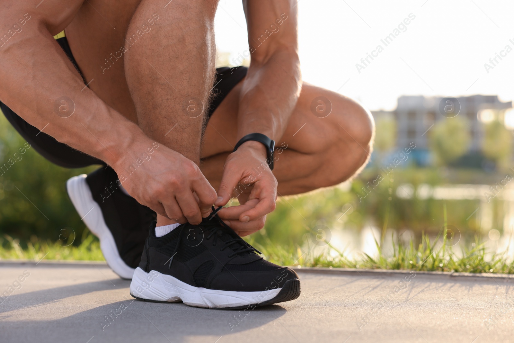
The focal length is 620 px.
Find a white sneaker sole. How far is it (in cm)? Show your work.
Location: (195, 294)
Endpoints: (130, 285), (295, 298)
Apparent size = √((295 - 130)² + (298 - 285)²) = 166 px
Physical size ≈ 27.9 cm
Distance = focal length × physical size / apparent size = 620 × 27.9 / 166 = 104.2 cm
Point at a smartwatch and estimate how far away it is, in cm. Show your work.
Location: (264, 142)
Endpoints: (244, 136), (274, 153)
Apparent size = √((274 - 244)² + (153 - 136)²) = 34 px
Physical size ≈ 6.3 cm
Distance = focal length × physical size / apparent size = 620 × 6.3 / 34 = 114.9 cm
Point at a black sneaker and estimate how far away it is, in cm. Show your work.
Location: (210, 270)
Endpoints: (141, 260), (298, 282)
Apparent size = √((298 - 141)² + (282 - 260)²) = 159 px
Physical size ≈ 26.8 cm
Distance = focal length × physical size / apparent size = 620 × 26.8 / 159 = 104.5 cm
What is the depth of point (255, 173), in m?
1.072
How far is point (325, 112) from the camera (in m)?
1.467
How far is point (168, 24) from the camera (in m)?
1.048
